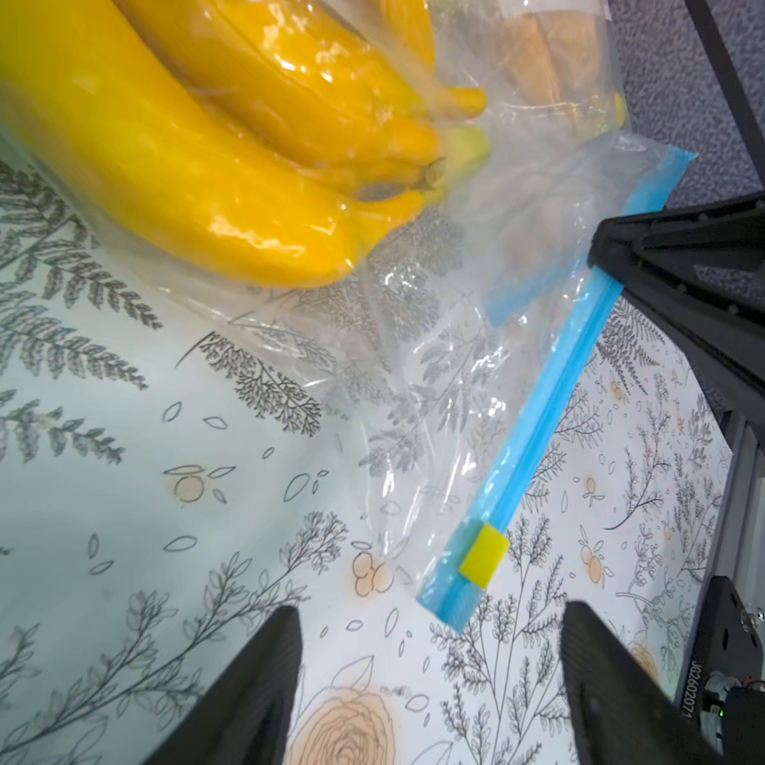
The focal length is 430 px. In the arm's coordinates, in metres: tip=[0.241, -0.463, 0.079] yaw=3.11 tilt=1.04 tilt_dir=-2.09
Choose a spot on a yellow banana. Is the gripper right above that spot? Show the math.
Yellow banana: pixel (59, 65)
Going straight down, the gripper lands at: (310, 607)
Offset right in the image ≈ -0.090 m
Offset up in the image ≈ 0.100 m
Image right, in the arm's axes = (cos(yaw), sin(yaw)) = (cos(3.11), sin(3.11)) = (-1.000, 0.032)
Image up, in the arm's axes = (-sin(yaw), cos(yaw)) = (-0.032, -1.000)
Move = offset right * image right + offset up * image up = -0.090 * (-1.000, 0.032) + 0.100 * (-0.032, -1.000) = (0.087, -0.103) m
New position = tip + move = (0.241, -0.463) + (0.087, -0.103) = (0.328, -0.566) m
Distance to move = sqrt(0.087^2 + (-0.103)^2) = 0.135 m
Lined up (within 0.02 m)? 0.135 >= 0.02, so no
